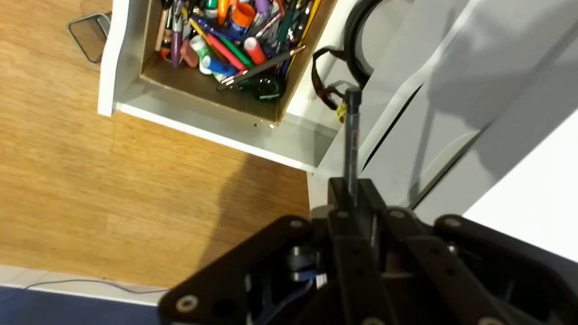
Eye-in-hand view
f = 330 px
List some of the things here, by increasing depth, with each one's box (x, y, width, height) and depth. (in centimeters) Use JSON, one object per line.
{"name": "pink pencil", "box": [206, 33, 41, 38], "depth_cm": 45.3}
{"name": "blue marker", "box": [190, 15, 55, 27], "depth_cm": 45.5}
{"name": "blue marker", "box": [201, 56, 37, 21], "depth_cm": 46.0}
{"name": "black round cable", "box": [344, 0, 39, 89], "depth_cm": 48.0}
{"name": "cardboard box", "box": [141, 0, 195, 125], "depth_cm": 48.8}
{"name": "brown ribbon", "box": [312, 47, 33, 64], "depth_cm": 54.4}
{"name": "white drawer", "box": [98, 0, 258, 172], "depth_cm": 58.0}

